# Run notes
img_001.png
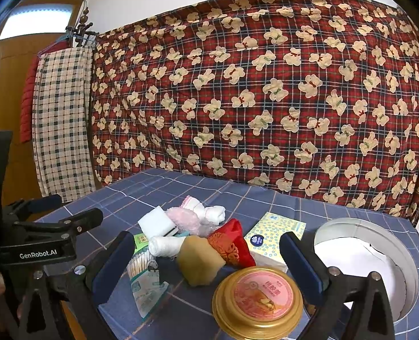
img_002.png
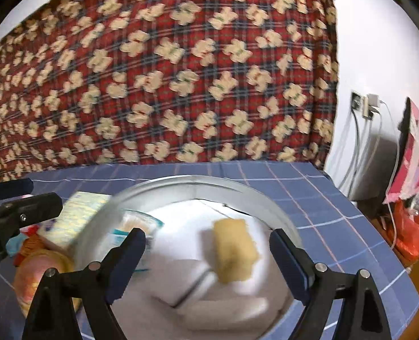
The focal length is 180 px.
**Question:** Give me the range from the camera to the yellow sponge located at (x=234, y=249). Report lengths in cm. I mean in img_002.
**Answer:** 16.4 centimetres

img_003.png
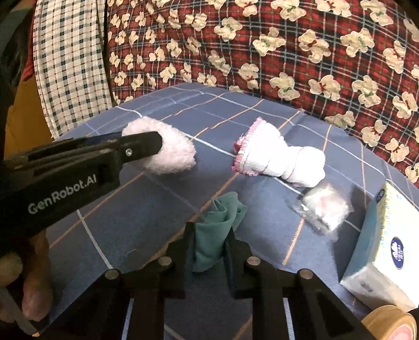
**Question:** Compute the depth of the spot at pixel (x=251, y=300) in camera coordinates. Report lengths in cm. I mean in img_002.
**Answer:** 14.1 centimetres

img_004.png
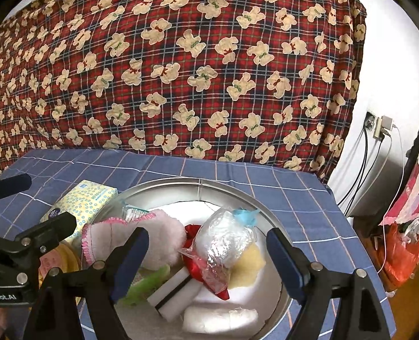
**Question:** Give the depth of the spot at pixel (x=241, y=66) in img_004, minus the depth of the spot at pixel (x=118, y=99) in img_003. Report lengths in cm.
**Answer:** -34.1 centimetres

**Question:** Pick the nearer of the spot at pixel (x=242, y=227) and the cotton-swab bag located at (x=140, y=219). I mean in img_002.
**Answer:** The spot at pixel (x=242, y=227)

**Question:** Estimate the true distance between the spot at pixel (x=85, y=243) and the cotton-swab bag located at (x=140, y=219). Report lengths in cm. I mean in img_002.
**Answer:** 8.8 centimetres

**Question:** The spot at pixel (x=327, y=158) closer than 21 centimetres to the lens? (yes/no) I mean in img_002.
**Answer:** No

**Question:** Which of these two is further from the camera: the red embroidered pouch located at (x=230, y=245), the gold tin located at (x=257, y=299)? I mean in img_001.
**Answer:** The red embroidered pouch

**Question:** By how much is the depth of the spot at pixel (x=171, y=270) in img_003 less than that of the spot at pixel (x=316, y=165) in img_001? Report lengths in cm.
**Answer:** 41.1 centimetres

